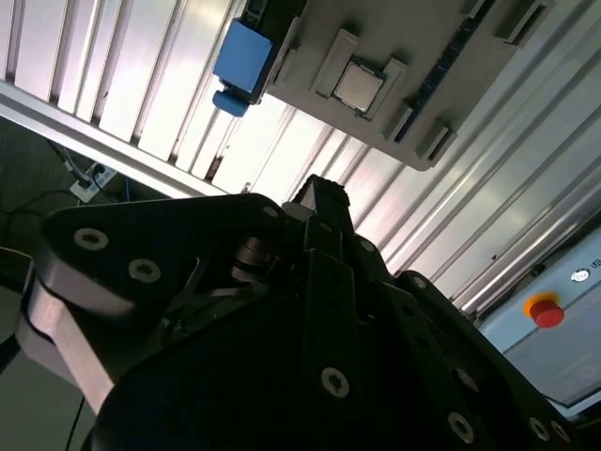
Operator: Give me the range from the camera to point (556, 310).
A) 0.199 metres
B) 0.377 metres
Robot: B
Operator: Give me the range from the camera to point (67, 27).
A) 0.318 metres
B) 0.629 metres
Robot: A
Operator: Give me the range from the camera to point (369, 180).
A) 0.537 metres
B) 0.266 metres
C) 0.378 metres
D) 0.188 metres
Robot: C
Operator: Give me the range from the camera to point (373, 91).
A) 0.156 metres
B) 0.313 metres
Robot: B
